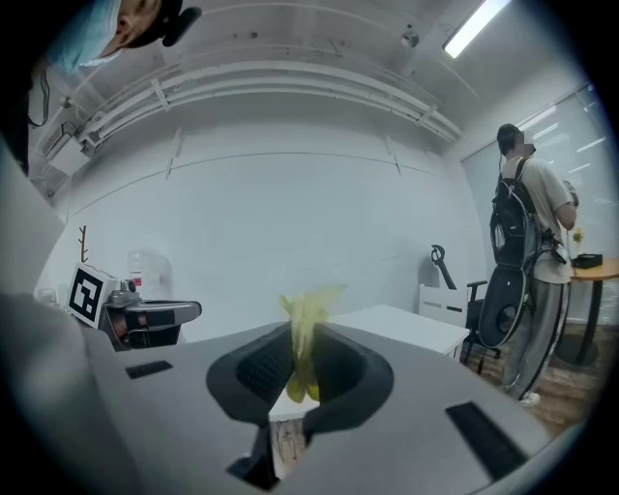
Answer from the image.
Measure how much further back pixel (406, 309) is relative to pixel (250, 300).
(A) 0.07 m
(B) 0.12 m
(C) 0.22 m
(D) 0.04 m
C

Measure how much further back pixel (217, 128) is relative to pixel (241, 327).
(A) 0.18 m
(B) 0.13 m
(C) 0.26 m
(D) 0.38 m
A

Checking: how far is pixel (216, 145) from my camera right now?
(A) 0.73 m
(B) 1.83 m
(C) 2.89 m
(D) 1.16 m
D

What's the z-distance of pixel (191, 295) from the camera?
(A) 0.62 m
(B) 0.97 m
B

What's the depth of pixel (193, 162) in this frame?
(A) 2.32 m
(B) 4.88 m
(C) 1.10 m
C

Kindly provide the distance between pixel (217, 128) and pixel (193, 162).
(A) 2.40 m
(B) 1.11 m
(C) 0.51 m
C

